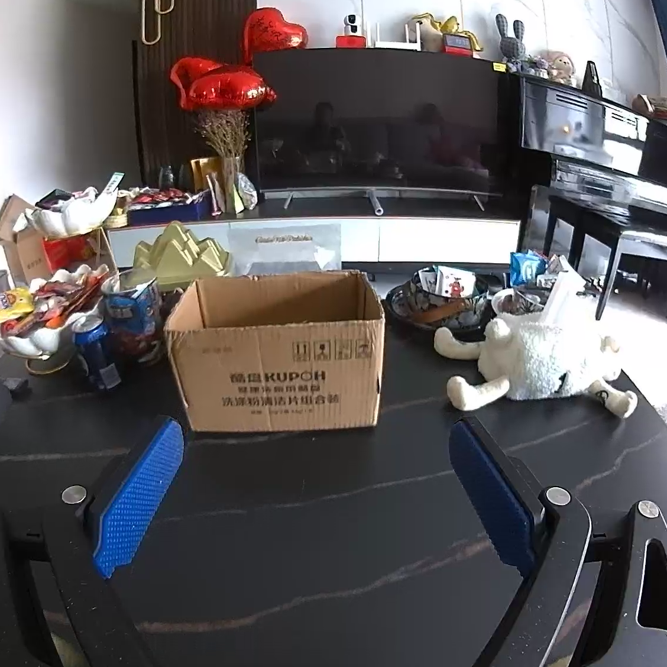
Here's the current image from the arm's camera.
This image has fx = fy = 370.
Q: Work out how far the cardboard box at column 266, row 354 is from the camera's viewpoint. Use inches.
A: about 14.7 inches
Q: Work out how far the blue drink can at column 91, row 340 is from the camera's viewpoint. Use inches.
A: about 17.8 inches
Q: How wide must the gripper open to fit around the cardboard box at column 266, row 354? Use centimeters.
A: about 23.0 centimeters
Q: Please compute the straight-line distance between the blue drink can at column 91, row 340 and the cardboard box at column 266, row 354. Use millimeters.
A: about 281 millimeters
